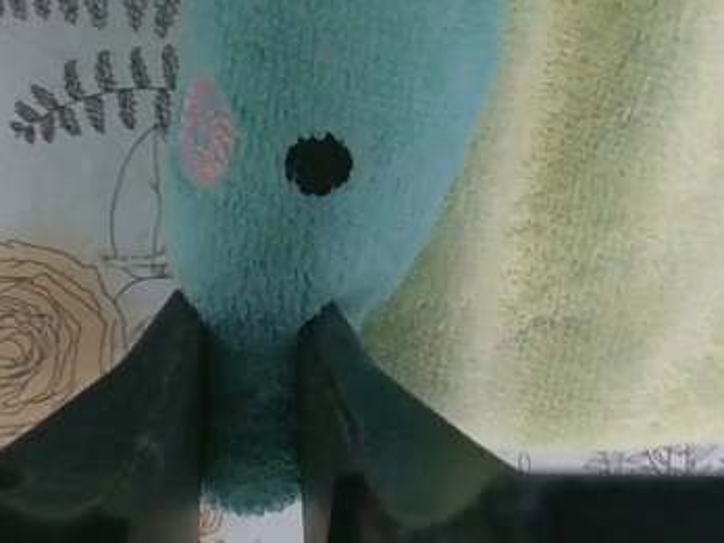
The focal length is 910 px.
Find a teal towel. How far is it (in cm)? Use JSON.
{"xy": [342, 15], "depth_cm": 11.0}
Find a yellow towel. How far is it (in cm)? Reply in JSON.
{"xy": [722, 267], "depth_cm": 16.7}
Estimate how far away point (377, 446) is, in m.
0.083
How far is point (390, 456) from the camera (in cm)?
8.1
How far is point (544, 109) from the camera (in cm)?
15.2
